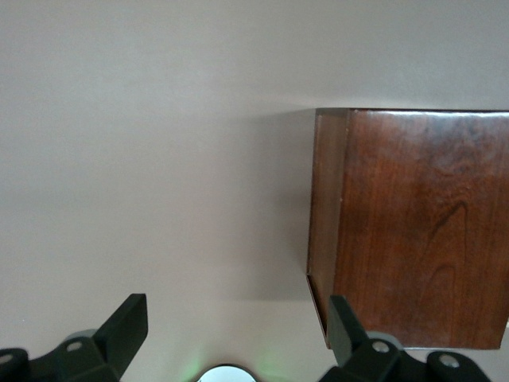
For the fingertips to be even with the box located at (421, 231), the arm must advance 24 cm.
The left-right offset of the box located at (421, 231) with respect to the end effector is 23 cm right.
